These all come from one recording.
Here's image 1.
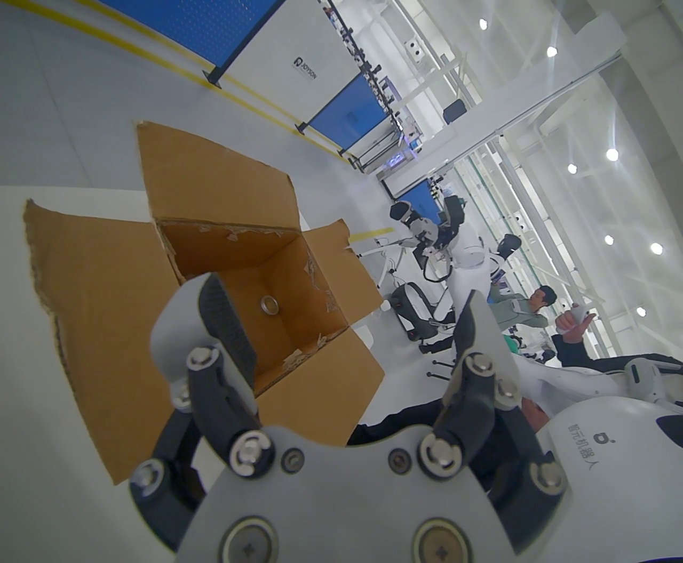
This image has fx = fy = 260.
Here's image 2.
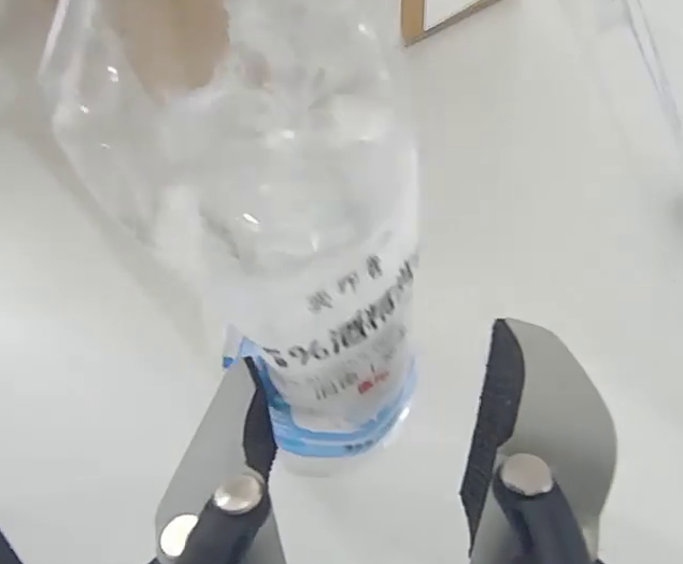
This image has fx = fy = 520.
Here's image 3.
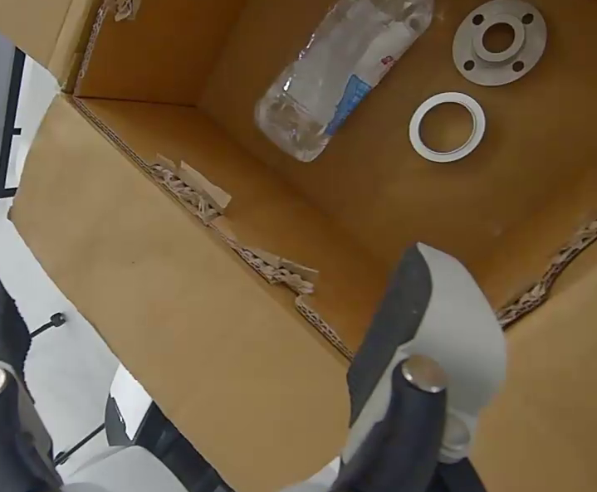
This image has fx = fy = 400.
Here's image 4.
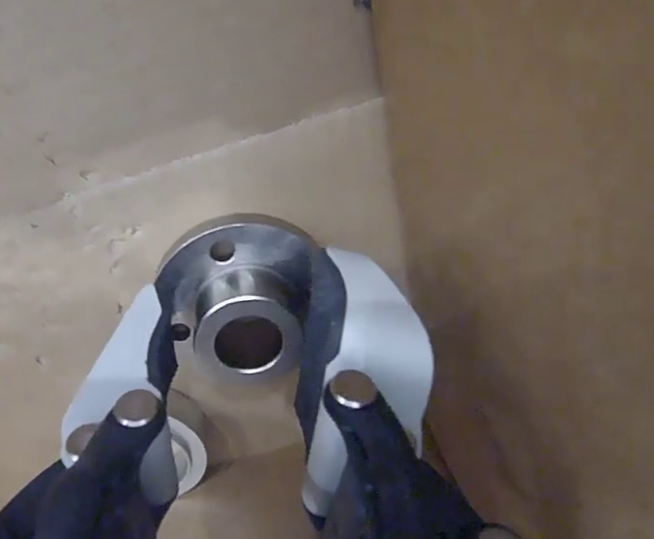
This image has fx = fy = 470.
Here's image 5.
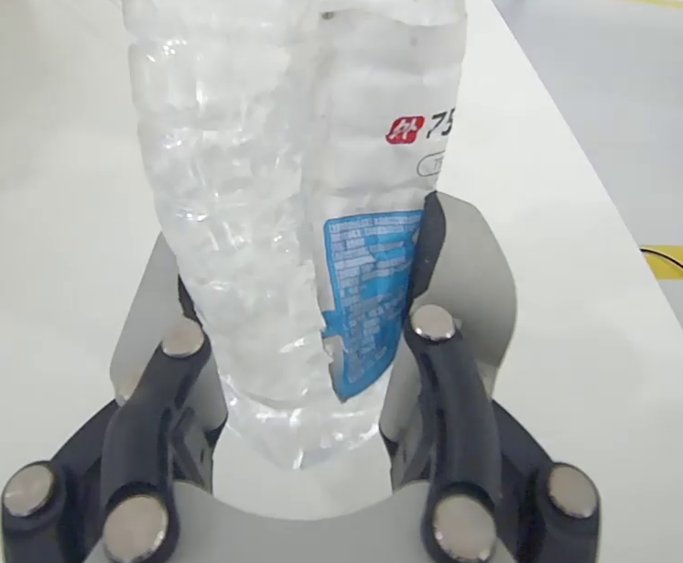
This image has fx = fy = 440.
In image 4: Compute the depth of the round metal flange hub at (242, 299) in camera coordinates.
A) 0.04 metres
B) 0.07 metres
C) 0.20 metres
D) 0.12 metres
D
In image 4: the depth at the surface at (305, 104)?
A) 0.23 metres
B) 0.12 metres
B
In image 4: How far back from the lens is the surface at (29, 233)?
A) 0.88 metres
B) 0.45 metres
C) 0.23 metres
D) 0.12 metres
D
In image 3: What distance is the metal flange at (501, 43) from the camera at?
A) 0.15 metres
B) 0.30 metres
B
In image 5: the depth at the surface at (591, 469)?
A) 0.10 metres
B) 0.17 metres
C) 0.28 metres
B
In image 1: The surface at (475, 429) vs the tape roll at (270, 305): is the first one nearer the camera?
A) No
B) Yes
B
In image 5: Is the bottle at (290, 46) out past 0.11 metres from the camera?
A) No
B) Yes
A
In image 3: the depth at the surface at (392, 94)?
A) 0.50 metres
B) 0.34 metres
B
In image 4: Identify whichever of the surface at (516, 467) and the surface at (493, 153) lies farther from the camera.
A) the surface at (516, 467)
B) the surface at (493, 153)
A
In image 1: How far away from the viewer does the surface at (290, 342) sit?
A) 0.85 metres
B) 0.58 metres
B
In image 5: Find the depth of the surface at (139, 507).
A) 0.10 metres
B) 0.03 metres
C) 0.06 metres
C
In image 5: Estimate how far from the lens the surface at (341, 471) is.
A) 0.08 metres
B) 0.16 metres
B
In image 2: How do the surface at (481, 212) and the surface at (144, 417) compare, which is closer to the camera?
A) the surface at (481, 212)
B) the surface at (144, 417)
B
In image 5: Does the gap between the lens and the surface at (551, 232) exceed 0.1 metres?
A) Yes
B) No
A
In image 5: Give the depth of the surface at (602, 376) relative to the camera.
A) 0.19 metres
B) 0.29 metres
A
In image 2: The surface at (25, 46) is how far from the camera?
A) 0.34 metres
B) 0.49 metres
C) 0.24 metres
A
